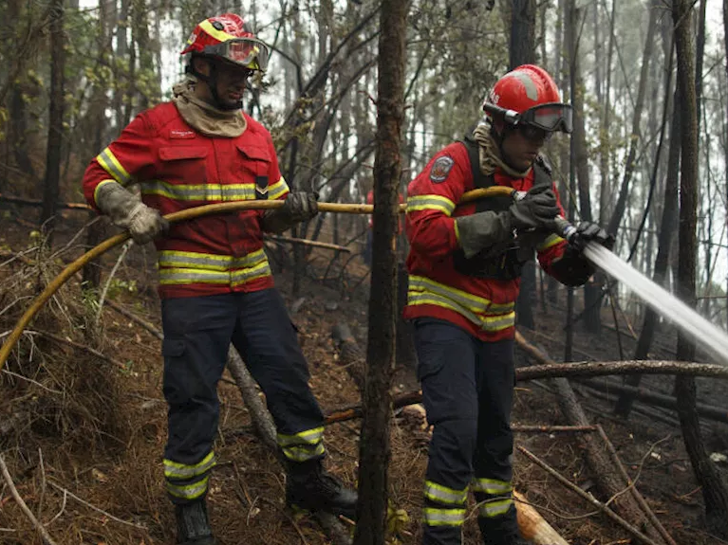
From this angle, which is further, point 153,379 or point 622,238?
point 622,238

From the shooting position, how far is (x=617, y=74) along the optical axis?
32.6 meters

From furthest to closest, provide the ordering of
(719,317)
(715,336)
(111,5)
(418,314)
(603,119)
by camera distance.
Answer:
(719,317)
(603,119)
(111,5)
(418,314)
(715,336)

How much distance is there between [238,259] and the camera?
372 cm

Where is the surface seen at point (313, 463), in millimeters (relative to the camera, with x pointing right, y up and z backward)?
(-265, -1013, -3912)

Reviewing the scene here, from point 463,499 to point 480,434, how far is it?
0.42 metres

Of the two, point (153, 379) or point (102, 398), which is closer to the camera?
point (102, 398)

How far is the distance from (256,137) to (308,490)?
6.17 feet

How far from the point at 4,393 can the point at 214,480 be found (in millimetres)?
1278

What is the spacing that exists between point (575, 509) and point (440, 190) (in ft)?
8.02

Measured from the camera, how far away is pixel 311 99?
25.9 ft

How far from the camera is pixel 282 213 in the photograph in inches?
150

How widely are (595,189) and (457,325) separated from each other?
30.6 m

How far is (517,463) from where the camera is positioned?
17.1 feet

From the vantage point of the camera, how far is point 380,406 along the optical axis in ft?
8.51

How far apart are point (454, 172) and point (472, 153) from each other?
178 millimetres

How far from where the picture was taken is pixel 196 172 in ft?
12.0

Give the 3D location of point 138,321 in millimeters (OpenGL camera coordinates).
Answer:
(-1836, -402, -6042)

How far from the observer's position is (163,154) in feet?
11.8

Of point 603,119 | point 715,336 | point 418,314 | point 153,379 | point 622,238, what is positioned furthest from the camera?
point 622,238

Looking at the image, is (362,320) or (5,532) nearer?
(5,532)

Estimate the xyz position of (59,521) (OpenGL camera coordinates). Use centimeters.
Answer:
(-150, -123, -363)

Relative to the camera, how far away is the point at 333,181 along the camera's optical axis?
32.1 feet
